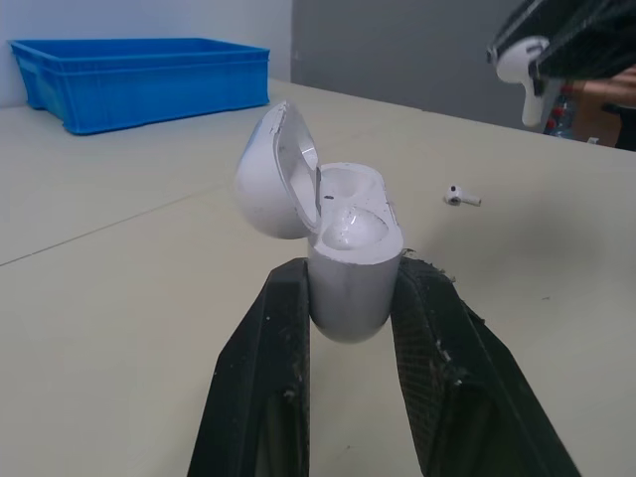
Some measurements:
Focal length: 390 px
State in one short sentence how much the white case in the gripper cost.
I can't tell from the photo what the case cost.
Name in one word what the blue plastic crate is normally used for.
Storage
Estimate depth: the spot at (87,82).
Roughly 17.3 inches from the viewpoint.
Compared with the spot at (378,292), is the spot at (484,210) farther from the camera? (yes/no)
Yes
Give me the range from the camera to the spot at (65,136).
Looks like 17.7 inches.
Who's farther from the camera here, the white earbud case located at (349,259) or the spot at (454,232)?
I think the spot at (454,232).
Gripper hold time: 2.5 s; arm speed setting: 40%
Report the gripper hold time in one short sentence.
The gripper hold time is 2.5 s.
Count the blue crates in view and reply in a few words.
One blue crate
